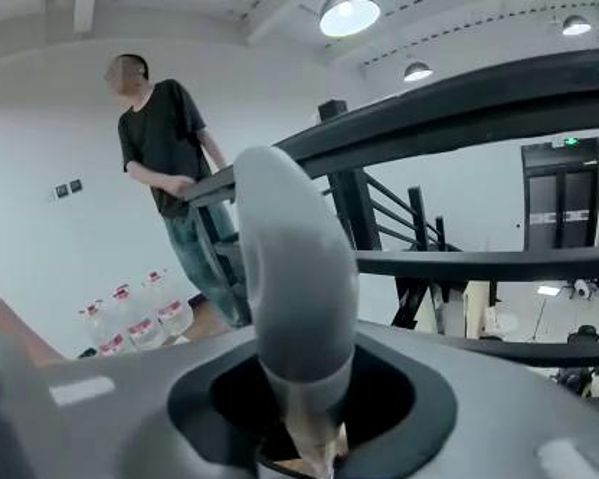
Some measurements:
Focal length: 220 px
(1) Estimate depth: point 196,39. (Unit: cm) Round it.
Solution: 167
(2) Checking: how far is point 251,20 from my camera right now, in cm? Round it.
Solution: 186
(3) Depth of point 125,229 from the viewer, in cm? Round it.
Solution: 157
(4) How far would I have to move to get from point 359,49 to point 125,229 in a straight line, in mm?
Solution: 4329
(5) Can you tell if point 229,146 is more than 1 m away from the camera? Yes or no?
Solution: Yes.
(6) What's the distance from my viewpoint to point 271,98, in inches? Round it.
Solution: 98
